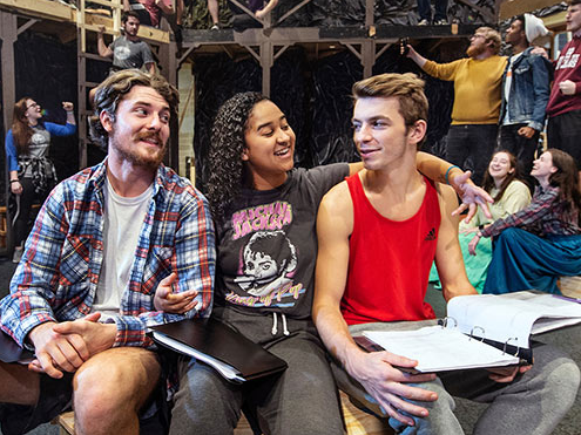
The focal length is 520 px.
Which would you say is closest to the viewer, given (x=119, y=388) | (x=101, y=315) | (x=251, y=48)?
(x=119, y=388)

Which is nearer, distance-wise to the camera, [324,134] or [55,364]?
[55,364]

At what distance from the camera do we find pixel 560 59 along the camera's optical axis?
510 cm

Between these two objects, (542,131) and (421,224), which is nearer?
(421,224)

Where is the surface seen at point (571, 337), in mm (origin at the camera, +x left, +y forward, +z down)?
(-2019, 3778, 856)

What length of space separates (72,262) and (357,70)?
324 inches

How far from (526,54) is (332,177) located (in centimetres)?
440

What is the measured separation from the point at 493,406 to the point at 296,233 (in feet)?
2.66

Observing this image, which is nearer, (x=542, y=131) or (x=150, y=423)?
(x=150, y=423)

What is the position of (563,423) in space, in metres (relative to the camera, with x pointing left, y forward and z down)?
(-1.29, 2.49, 0.97)

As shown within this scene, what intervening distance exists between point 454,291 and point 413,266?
0.59 feet

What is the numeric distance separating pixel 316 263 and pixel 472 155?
4.79 m

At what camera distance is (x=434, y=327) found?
5.45ft

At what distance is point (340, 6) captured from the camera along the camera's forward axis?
29.6 ft

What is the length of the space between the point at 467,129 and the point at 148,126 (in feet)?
16.6

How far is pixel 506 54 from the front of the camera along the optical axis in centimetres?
663

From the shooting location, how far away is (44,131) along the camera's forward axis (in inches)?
252

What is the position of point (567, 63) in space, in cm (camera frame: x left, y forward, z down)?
(-269, 497, -150)

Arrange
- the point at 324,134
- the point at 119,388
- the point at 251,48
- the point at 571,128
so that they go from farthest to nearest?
1. the point at 324,134
2. the point at 251,48
3. the point at 571,128
4. the point at 119,388

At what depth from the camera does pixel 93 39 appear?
7157mm

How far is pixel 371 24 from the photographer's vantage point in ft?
23.6

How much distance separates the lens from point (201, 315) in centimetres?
166

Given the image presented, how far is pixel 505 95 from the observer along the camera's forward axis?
5588 millimetres
